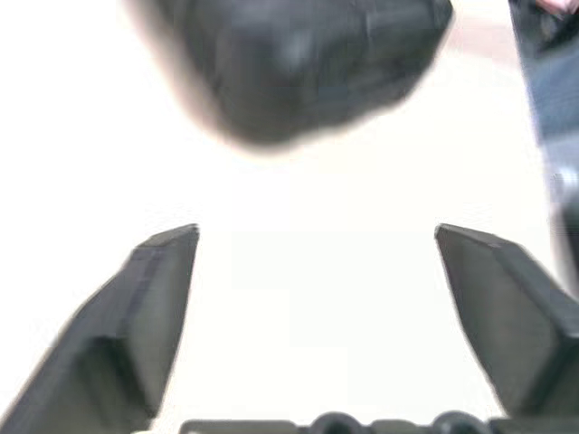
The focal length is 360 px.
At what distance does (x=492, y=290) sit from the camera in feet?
0.250

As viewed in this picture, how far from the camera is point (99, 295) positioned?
67mm

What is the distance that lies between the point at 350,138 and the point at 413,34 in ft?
0.206

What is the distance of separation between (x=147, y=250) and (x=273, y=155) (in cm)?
12.1

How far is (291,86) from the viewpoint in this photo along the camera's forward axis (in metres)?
0.165

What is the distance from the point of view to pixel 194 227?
103mm

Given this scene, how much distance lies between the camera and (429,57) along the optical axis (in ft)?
0.659

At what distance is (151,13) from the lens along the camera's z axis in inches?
7.80

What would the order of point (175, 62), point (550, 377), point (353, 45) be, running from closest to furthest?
point (550, 377) < point (353, 45) < point (175, 62)

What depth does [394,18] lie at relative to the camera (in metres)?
0.182

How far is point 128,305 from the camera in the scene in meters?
0.065

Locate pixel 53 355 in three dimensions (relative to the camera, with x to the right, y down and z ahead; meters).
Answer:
(-0.038, 0.022, 0.057)

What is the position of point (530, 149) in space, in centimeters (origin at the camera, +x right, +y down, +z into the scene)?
(15.3, -4.4, 22.3)

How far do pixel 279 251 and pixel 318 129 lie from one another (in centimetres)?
7.8

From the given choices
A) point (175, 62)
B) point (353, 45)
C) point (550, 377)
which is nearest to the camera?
point (550, 377)

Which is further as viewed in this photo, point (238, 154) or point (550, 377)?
point (238, 154)

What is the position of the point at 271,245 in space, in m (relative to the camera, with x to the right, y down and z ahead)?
(-0.008, 0.012, 0.164)

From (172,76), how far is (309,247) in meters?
0.122

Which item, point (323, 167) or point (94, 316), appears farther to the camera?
point (323, 167)

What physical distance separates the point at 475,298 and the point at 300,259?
8.9cm

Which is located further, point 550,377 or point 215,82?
point 215,82

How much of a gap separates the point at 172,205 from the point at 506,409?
141 millimetres

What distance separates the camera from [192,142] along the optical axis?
182 mm
